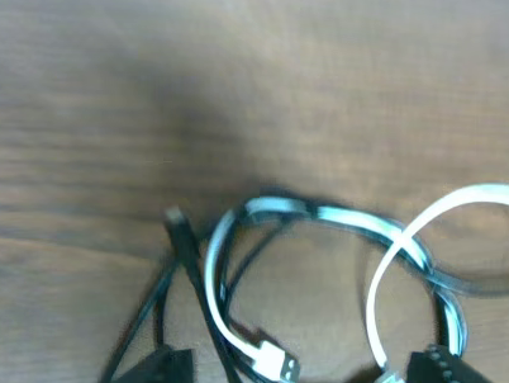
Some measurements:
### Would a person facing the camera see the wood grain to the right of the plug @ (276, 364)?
Yes

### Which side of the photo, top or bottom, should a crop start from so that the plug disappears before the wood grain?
Bottom

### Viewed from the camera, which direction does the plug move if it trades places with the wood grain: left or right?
Left

